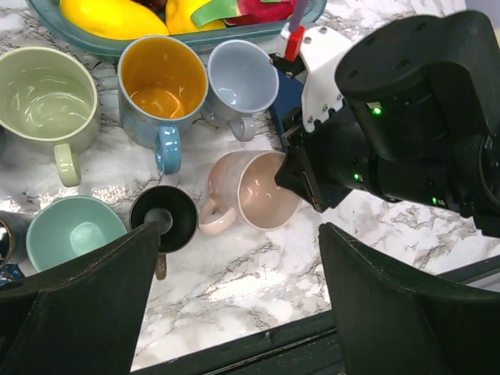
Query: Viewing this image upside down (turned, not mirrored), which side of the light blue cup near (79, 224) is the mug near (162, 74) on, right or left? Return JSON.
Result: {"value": "left"}
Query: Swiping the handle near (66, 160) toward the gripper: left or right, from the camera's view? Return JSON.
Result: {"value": "right"}
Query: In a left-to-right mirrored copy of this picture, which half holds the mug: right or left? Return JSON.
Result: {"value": "right"}
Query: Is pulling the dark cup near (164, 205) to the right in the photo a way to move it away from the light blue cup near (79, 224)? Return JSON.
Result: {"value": "yes"}
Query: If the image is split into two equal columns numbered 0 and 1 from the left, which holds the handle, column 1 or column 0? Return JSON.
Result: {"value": "column 0"}
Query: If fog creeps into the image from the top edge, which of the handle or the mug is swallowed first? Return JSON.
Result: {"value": "the mug"}
